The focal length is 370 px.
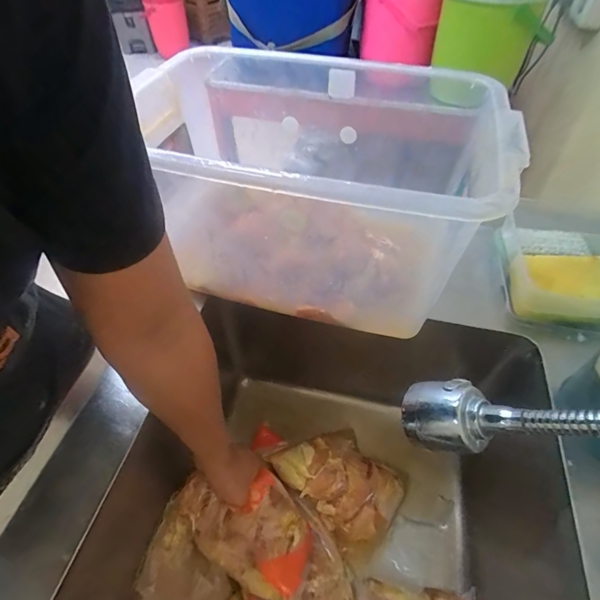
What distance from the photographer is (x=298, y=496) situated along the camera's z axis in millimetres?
593

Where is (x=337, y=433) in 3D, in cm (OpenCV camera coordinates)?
(6.9, 24.7, 68.0)

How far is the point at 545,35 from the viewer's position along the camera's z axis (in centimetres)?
76.1

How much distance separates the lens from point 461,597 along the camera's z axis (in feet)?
1.726

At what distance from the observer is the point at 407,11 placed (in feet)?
2.762

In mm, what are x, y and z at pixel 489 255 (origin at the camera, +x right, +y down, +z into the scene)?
(299, -70, 581)

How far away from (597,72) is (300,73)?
572 mm

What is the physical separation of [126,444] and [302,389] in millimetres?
393

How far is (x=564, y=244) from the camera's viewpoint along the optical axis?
0.543m

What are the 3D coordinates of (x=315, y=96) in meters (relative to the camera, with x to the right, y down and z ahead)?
(0.022, -0.288, 0.520)

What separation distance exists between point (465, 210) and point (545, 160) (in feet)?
3.285

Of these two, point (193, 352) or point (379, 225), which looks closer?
point (193, 352)

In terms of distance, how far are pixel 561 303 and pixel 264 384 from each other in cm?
53.0

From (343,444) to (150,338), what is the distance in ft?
1.498

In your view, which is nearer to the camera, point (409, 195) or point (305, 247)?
point (409, 195)

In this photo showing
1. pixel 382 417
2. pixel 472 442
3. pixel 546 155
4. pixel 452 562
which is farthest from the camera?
pixel 546 155

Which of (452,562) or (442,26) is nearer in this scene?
(452,562)

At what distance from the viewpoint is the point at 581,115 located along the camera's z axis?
819 millimetres

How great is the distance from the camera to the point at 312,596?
0.488m

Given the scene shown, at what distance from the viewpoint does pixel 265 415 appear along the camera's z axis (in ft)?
2.390

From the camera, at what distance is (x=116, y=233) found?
24.6 centimetres

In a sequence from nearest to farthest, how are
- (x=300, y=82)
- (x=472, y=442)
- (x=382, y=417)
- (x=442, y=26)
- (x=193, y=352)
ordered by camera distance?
(x=472, y=442), (x=193, y=352), (x=300, y=82), (x=382, y=417), (x=442, y=26)

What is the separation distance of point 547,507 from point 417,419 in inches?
21.82
